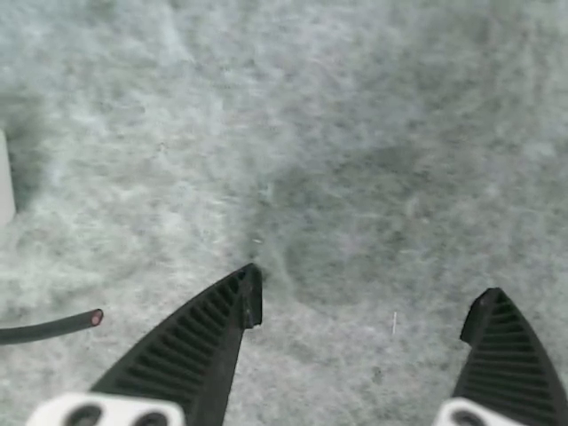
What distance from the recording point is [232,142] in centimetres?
11.7

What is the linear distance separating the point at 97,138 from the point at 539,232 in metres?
0.136

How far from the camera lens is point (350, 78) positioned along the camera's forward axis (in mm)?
114

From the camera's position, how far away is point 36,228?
4.78 inches

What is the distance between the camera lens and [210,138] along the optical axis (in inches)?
4.61

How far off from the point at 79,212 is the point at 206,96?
0.052 m

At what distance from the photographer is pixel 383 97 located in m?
0.115

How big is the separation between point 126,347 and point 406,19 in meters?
0.131

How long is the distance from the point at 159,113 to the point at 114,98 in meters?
0.013

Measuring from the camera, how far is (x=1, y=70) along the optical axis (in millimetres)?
112

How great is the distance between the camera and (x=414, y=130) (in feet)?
0.385

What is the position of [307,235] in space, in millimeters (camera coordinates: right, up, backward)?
(5, -7, -123)

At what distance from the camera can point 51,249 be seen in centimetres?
12.3

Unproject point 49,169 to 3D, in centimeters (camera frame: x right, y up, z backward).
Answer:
(-7.1, 1.3, -11.8)

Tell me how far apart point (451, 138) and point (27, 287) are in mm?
137

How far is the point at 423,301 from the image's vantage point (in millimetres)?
128

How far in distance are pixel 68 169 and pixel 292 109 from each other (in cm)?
6.8

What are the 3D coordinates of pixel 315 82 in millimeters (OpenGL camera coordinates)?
(7, 37, -115)
